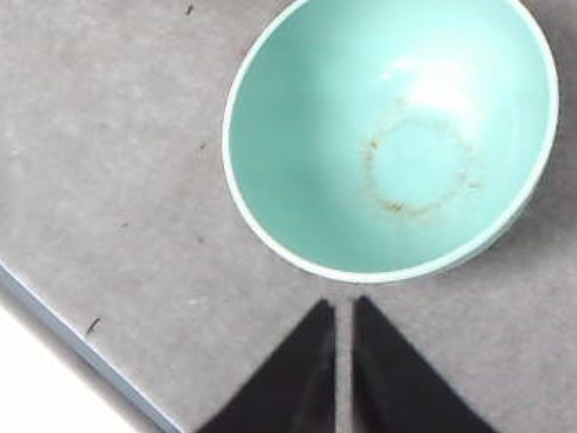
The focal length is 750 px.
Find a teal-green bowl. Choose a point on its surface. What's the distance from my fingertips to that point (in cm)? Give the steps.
Where the fingertips would meet: pixel (345, 323), depth: about 12.3 cm
Teal-green bowl: pixel (390, 116), depth: about 31.7 cm
Ahead = object depth - fingertip depth = 31.7 - 12.3 = 19.4 cm
Right of the fingertips: about 2.1 cm
Down from the fingertips: about -4.1 cm
Straight-line distance = sqrt(ahead^2 + right^2 + down^2) = sqrt(19.4^2 + 2.1^2 + (-4.1)^2) = 19.9 cm
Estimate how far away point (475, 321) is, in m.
0.276
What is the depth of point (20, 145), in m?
0.382
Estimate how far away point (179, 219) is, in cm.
33.4
